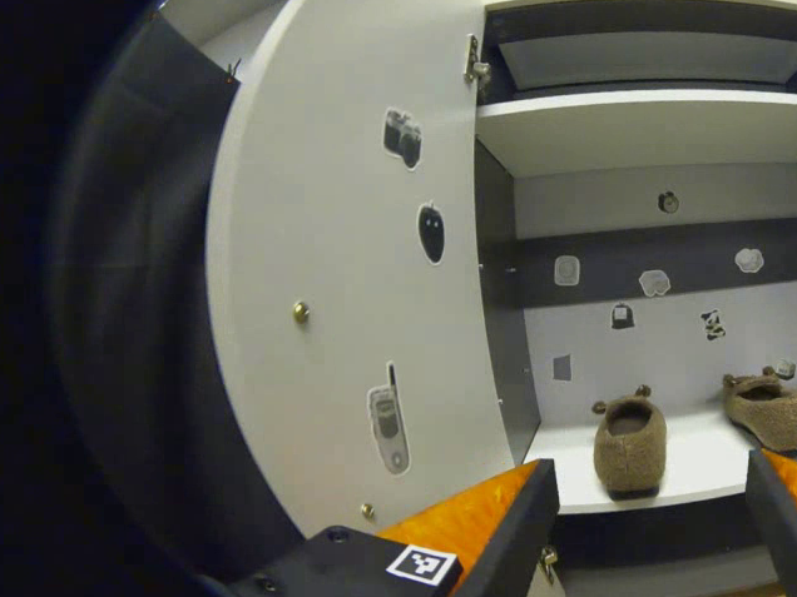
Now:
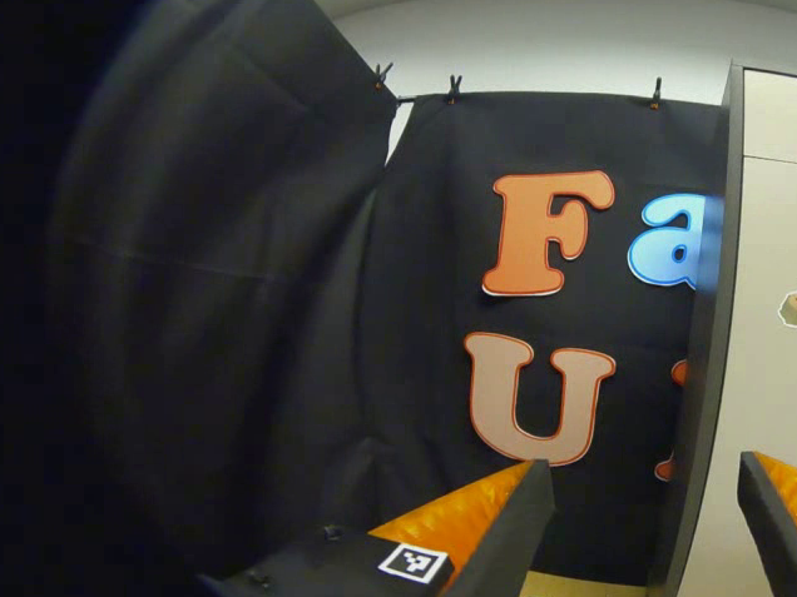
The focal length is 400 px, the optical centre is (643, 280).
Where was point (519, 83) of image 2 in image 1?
hidden
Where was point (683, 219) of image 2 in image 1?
hidden
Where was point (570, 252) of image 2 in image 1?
hidden
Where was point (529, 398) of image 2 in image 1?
hidden
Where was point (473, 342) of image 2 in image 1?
hidden
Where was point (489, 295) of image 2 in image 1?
hidden
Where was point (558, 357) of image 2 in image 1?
hidden
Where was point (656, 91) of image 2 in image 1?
hidden
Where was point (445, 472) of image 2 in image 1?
hidden
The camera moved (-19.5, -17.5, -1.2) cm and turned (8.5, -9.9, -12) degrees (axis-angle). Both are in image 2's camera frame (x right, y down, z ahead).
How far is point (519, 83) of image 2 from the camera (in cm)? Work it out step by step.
Match in image 1: hidden, so can't triangulate
Depth ≈ 105.6 cm
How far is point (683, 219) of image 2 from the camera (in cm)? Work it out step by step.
Match in image 1: hidden, so can't triangulate
Depth ≈ 84.3 cm
